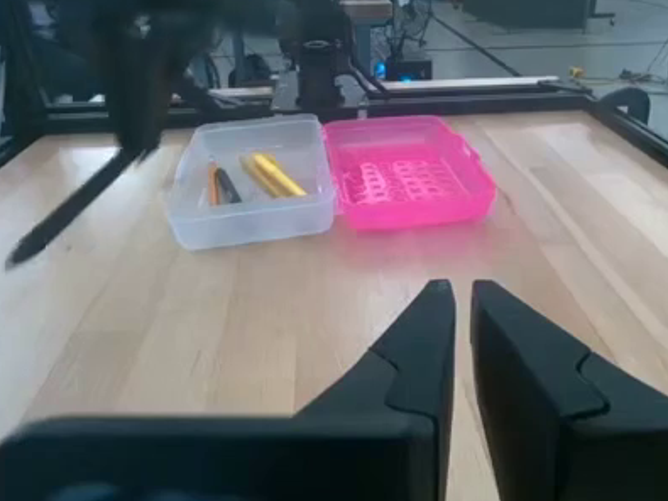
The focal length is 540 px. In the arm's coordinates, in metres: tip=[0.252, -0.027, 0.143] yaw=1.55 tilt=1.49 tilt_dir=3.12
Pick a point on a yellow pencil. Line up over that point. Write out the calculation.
Yellow pencil: at (273, 175)
Spot straight below the gripper: below the image
Offset right in the image ≈ -0.138 m
Offset up in the image ≈ 0.383 m
Image right, in the arm's axes = (cos(yaw), sin(yaw)) = (cos(1.55), sin(1.55)) = (0.021, 1.000)
Image up, in the arm's axes = (-sin(yaw), cos(yaw)) = (-1.000, 0.021)
Move = offset right · image right + offset up · image up = -0.138 · (0.021, 1.000) + 0.383 · (-1.000, 0.021) = (-0.386, -0.130) m
Goal = tip + move = (0.252, -0.027) + (-0.386, -0.130) = (-0.134, -0.157) m
Length of the move = √((-0.386)² + (-0.130)²) = 0.407 m
Lined up to begin with (within 0.02 m)? 0.407 ≥ 0.02, so no
